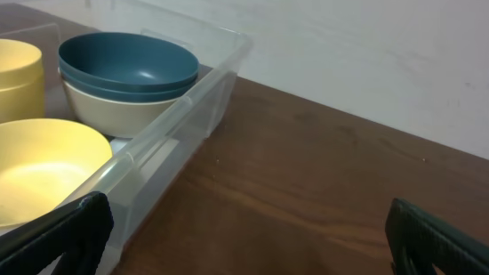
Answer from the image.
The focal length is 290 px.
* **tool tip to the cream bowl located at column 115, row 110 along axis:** 0.21 metres.
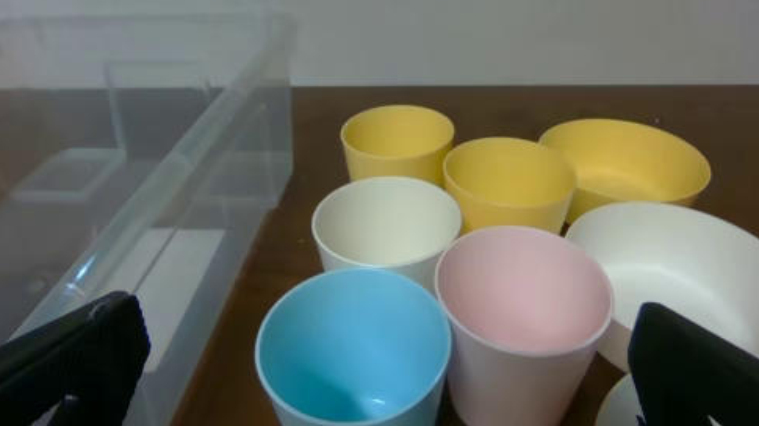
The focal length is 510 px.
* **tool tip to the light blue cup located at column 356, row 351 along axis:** 0.12 metres.
